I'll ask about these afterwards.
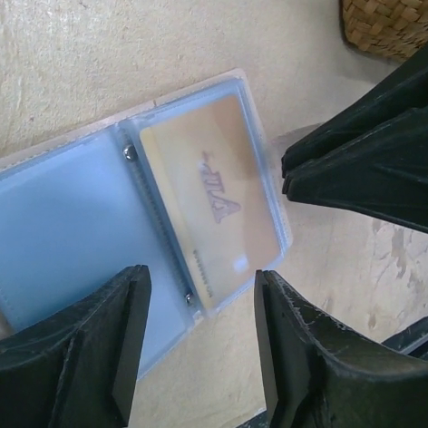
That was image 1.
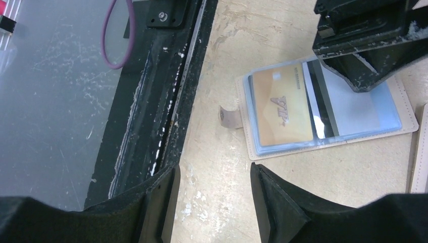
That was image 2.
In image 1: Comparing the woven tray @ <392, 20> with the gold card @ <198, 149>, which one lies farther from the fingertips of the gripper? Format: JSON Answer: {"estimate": "woven tray"}
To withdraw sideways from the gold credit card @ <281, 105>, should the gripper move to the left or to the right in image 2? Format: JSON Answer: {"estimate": "left"}
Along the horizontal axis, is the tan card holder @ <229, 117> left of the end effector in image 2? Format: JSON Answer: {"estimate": false}
